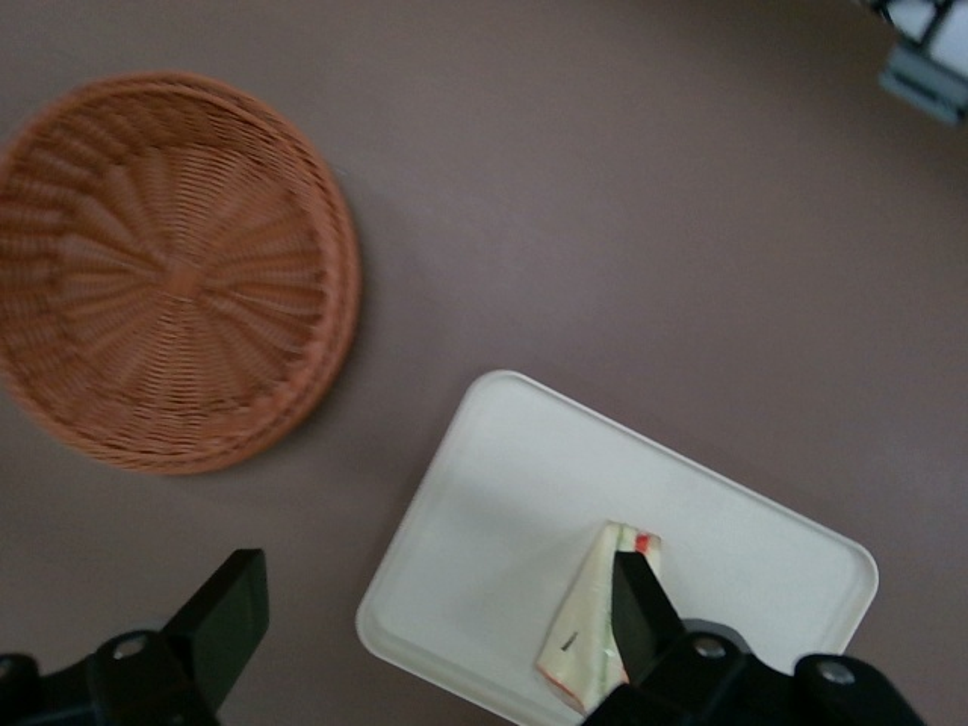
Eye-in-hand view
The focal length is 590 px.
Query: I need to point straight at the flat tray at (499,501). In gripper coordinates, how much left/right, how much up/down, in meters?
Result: 0.024 m to the right, 0.109 m down
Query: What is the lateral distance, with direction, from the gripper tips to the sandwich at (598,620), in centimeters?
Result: 10.1 cm to the right
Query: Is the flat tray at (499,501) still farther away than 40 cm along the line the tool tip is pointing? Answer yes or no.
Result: no
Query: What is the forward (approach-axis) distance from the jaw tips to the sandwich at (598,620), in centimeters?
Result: 27.3 cm
